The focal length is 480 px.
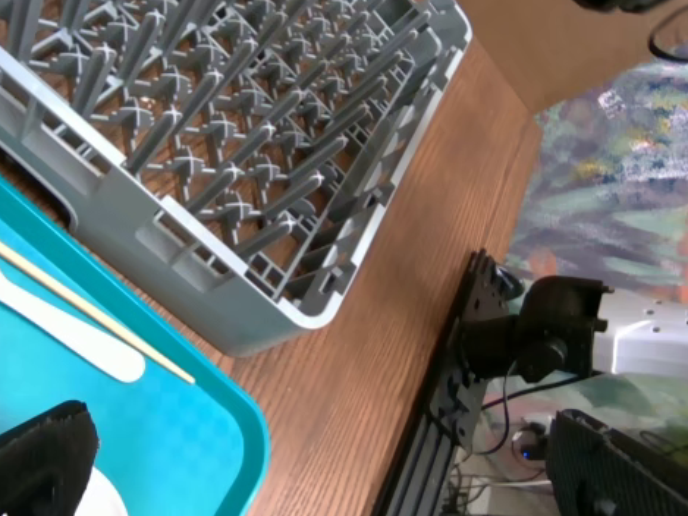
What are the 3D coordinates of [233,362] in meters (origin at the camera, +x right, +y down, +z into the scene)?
(-0.089, 0.084, 0.380)

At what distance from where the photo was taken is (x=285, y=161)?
452mm

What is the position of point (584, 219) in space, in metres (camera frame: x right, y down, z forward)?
(0.494, -0.080, 1.000)

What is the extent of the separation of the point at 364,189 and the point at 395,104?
0.192 meters

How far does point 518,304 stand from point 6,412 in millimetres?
548

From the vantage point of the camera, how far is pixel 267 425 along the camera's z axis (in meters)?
0.384

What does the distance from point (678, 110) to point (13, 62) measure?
3.056ft

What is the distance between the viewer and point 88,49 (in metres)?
0.356

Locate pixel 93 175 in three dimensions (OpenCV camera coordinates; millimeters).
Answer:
(-153, -51, 283)

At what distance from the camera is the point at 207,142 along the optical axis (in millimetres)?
408

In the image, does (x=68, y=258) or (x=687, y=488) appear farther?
(x=68, y=258)

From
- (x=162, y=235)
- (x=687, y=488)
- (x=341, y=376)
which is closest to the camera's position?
(x=687, y=488)

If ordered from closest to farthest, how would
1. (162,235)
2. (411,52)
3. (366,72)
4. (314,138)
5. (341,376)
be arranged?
(162,235) < (341,376) < (314,138) < (366,72) < (411,52)

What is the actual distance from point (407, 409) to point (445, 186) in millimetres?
303

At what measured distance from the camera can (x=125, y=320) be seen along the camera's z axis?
0.330 meters

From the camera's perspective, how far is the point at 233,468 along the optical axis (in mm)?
353

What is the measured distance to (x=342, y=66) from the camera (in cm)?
54.4

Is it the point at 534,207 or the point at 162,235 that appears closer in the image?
the point at 162,235

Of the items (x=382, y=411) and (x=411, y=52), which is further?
(x=411, y=52)

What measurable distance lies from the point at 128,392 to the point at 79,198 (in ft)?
0.440

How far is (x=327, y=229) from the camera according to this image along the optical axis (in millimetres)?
434

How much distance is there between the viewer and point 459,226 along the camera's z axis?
0.641 metres

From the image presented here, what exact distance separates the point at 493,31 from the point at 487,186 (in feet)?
0.967
